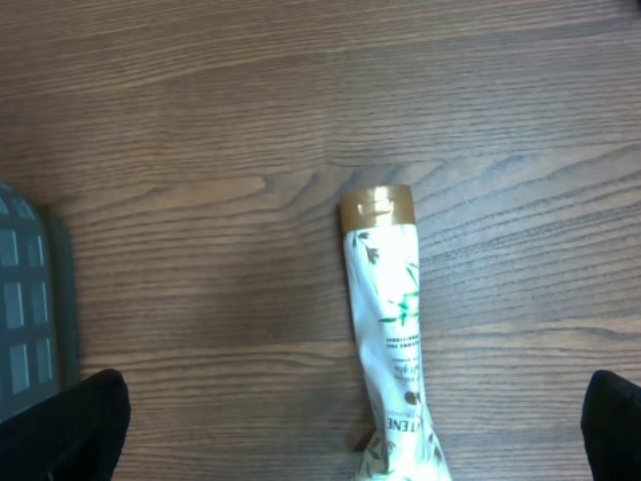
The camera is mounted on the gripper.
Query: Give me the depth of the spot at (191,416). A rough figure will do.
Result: 13 in
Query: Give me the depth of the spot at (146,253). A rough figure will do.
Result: 13 in
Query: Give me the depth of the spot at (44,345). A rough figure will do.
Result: 11 in
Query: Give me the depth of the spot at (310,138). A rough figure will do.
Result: 13 in
